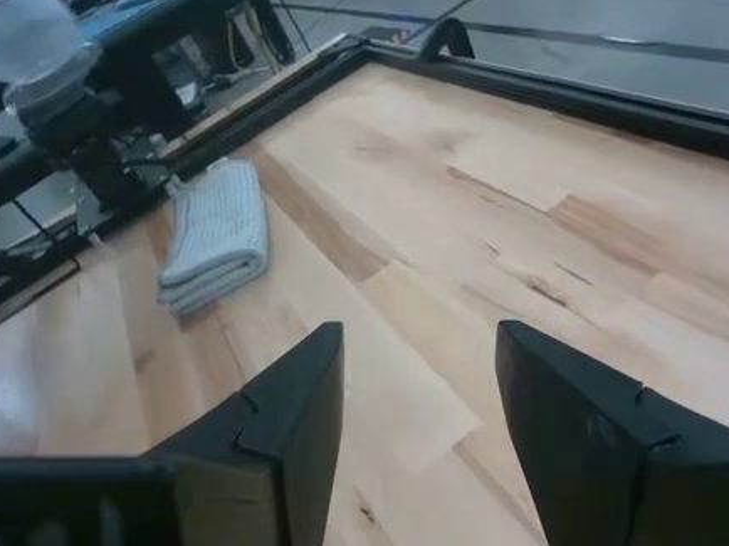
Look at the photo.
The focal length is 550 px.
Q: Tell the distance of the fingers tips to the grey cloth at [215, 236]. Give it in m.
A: Close to 0.423m.
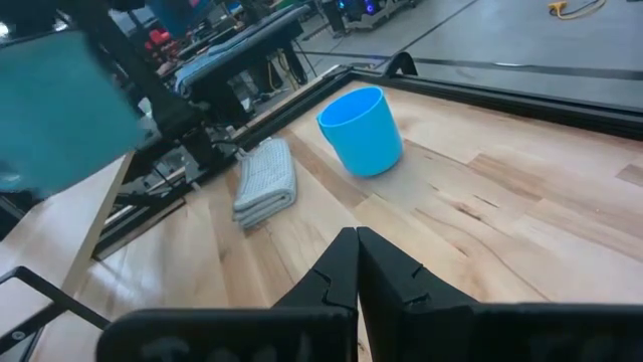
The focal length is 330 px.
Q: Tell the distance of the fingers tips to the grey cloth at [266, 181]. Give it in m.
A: Close to 0.419m.
